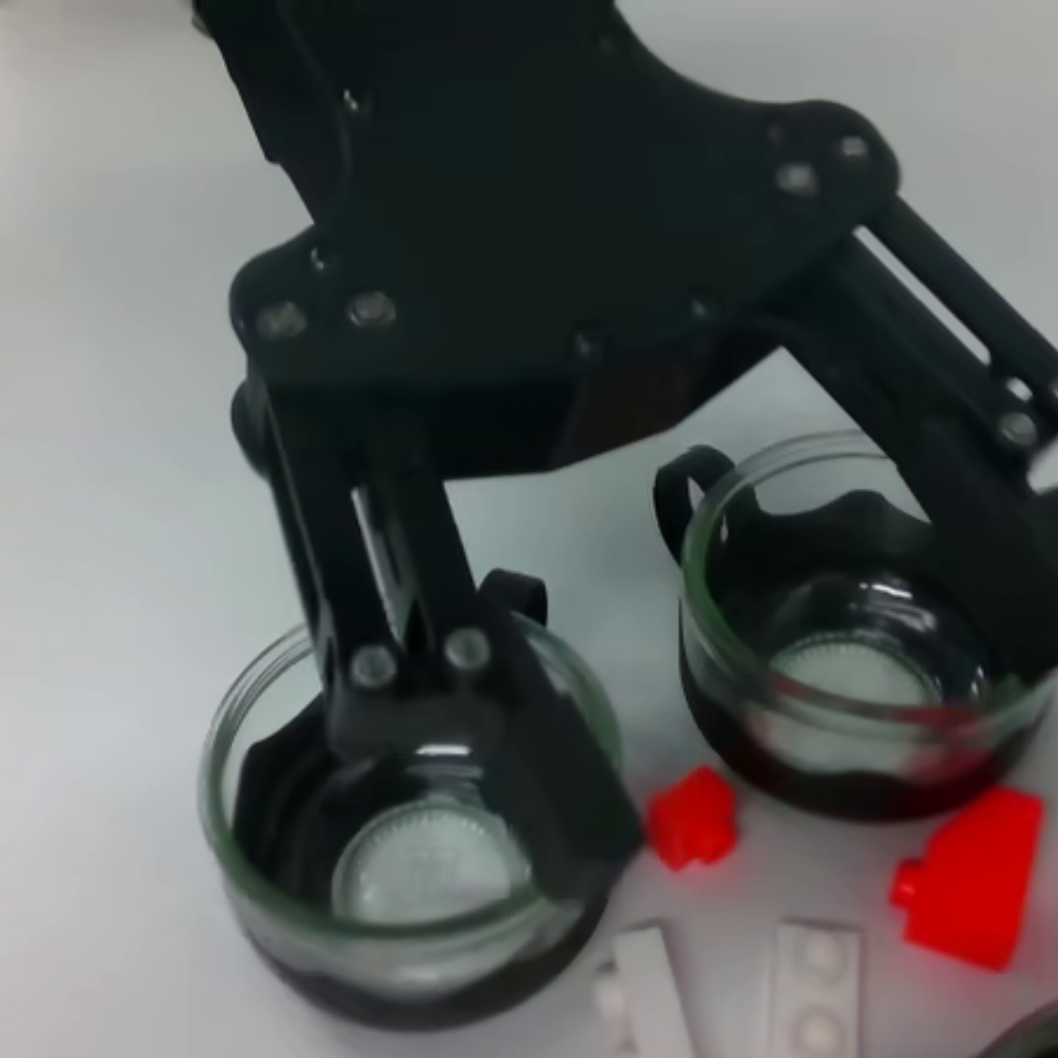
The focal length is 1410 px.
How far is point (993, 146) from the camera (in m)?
0.44
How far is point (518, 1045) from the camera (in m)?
0.26
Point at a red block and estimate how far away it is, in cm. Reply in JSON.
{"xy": [965, 890], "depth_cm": 26.0}
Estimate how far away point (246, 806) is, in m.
0.25
